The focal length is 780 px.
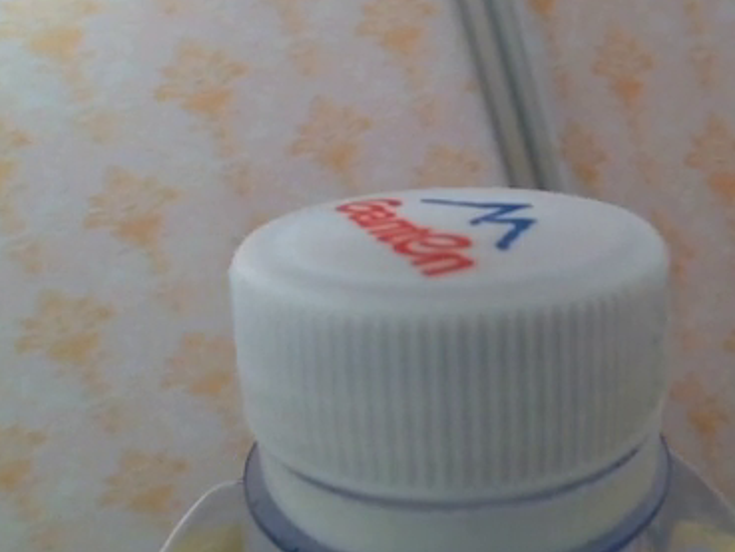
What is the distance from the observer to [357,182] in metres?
0.578

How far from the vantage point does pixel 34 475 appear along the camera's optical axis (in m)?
0.552

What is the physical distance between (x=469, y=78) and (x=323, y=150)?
123 mm

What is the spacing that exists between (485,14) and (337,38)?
10.6 cm

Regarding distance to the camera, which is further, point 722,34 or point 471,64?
point 471,64

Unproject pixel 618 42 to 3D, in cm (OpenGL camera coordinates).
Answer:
(15.1, 14.1, -45.7)

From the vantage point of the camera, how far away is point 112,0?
0.513 metres

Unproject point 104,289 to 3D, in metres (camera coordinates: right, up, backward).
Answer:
(-0.173, -0.010, -0.544)

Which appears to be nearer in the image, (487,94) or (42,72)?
(42,72)

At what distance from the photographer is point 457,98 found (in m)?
0.585

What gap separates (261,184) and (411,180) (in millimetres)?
110

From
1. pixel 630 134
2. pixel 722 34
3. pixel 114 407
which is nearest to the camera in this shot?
pixel 722 34

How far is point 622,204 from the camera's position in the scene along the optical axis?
52.1 centimetres

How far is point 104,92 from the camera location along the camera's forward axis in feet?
1.712

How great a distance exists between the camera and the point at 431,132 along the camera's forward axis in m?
0.585

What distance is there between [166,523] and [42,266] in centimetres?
20.3

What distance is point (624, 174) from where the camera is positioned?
504mm

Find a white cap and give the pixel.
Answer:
(451, 341)
